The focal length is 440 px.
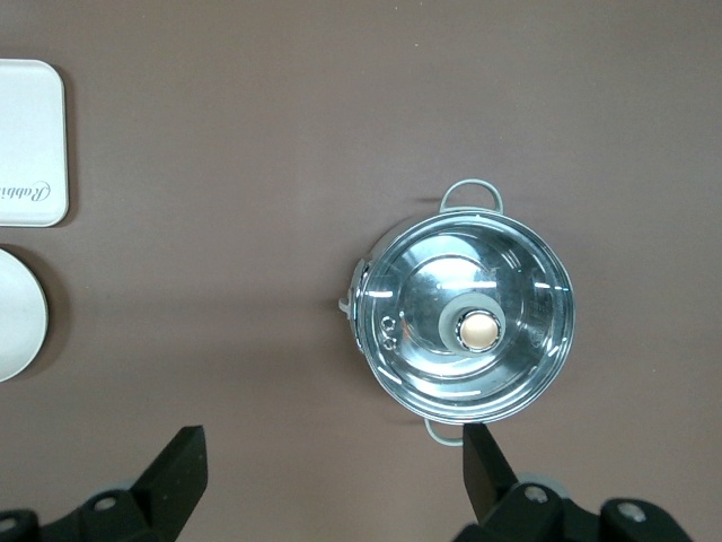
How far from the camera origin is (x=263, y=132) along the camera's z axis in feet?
1.951

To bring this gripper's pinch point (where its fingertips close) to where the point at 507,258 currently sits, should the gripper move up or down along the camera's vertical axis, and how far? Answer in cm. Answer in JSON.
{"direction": "up", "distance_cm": 7.7}

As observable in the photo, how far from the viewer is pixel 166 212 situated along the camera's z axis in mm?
606

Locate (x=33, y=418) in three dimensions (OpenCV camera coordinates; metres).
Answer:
(-0.485, 0.214, 0.635)

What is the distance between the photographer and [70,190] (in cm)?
60.2

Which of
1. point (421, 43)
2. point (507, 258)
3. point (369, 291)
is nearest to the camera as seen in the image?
point (369, 291)

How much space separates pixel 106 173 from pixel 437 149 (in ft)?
1.501

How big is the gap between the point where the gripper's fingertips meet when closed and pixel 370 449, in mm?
510

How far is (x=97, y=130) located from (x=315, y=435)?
1.719 ft

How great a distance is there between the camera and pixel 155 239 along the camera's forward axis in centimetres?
61.0

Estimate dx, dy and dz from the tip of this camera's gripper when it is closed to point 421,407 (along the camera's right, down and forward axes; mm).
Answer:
(76, 92, 328)

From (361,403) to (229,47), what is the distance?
524 millimetres

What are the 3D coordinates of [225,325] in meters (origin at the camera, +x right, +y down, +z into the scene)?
(-0.198, 0.075, 0.621)

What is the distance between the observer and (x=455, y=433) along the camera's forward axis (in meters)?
0.625

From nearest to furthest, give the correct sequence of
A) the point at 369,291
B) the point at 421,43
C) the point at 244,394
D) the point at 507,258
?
1. the point at 369,291
2. the point at 507,258
3. the point at 421,43
4. the point at 244,394

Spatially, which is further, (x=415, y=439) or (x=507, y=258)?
(x=415, y=439)

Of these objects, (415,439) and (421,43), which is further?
(415,439)

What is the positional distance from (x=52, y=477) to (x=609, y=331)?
844 mm

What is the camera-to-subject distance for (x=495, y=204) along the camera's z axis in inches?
23.60

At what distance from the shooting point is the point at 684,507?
2.098 feet

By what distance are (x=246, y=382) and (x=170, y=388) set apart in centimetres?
11.1

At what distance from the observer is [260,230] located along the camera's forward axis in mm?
608

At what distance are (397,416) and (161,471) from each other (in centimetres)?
54.3

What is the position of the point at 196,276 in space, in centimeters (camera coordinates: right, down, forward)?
(-23.6, 0.5, 61.5)

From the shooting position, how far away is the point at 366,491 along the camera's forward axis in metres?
0.640

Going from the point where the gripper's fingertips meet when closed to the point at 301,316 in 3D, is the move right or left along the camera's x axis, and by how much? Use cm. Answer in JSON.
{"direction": "left", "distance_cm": 7.7}

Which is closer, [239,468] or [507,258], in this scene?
[507,258]
